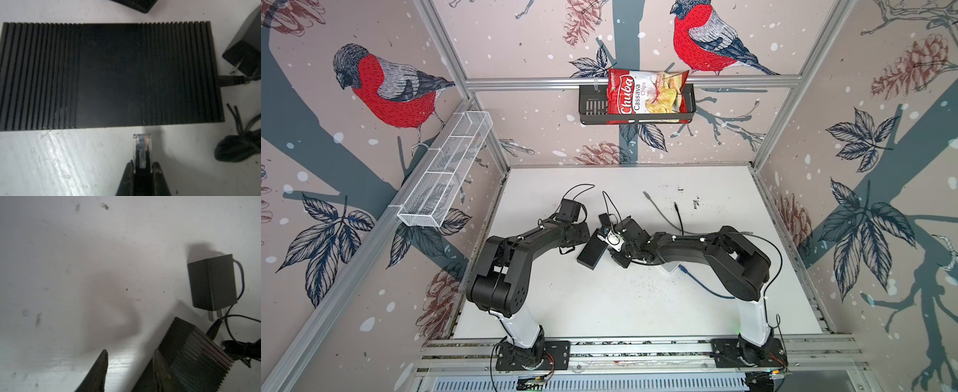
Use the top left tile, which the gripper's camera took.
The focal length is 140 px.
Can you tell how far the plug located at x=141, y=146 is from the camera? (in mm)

Somewhere near 90 millimetres.

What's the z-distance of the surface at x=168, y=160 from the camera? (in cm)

I'd say 10.2 centimetres.

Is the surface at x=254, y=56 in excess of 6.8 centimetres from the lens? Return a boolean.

true

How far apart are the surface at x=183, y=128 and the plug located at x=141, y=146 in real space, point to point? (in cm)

I'd say 3.8 centimetres.

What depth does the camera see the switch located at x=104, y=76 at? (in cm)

11.2 centimetres from the camera.

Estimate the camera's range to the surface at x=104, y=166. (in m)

That's 0.104 metres.

